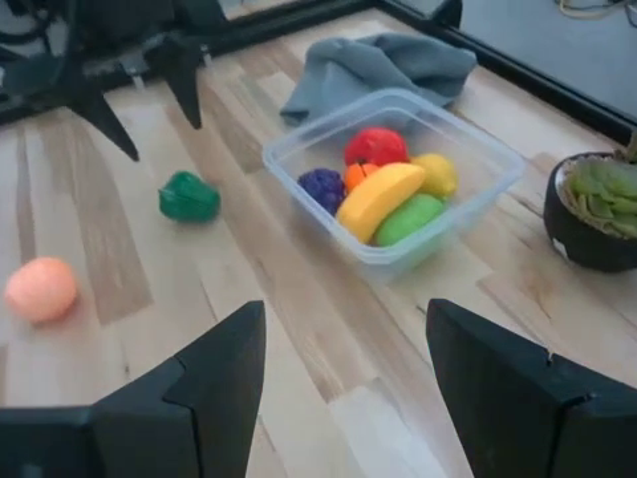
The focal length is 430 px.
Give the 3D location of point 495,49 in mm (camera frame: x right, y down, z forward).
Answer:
(234, -250, 575)

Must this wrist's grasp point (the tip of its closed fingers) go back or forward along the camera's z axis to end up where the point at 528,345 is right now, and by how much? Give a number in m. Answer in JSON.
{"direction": "back", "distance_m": 0.031}

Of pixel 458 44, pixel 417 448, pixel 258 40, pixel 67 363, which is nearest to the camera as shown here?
pixel 417 448

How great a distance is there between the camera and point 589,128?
47.9 cm

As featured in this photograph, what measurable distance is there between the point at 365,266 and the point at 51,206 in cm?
34.7

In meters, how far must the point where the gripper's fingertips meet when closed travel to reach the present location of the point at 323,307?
0.245

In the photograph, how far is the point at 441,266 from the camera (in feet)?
1.213

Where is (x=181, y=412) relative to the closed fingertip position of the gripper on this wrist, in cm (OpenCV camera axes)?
(-2.6, 0.4, -5.3)

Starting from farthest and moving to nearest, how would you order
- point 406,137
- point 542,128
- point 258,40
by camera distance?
point 258,40, point 542,128, point 406,137

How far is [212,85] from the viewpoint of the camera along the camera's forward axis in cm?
60.4

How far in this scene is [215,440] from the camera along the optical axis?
0.222 ft

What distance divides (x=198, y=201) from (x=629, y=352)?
0.366m

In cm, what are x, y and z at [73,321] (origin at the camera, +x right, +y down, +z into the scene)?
(-20.8, 7.0, 35.7)

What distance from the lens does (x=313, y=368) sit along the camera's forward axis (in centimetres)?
31.7

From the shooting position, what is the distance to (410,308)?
0.345 metres

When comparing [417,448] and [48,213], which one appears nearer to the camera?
[417,448]

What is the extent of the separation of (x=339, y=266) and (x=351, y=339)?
0.071 meters

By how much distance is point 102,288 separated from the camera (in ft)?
1.242

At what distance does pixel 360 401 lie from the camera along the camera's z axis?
0.299m

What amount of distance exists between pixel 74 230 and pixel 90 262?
0.178 ft

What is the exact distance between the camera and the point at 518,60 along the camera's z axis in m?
0.551

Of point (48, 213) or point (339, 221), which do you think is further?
point (48, 213)

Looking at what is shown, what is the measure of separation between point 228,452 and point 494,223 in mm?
372

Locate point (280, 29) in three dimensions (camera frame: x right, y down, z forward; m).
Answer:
(-0.061, -0.336, 0.691)

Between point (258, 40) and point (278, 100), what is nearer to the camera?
point (278, 100)

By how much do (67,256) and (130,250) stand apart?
6.3 centimetres

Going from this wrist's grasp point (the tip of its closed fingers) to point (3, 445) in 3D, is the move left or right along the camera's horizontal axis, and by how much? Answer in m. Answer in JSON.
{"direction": "left", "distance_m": 0.034}
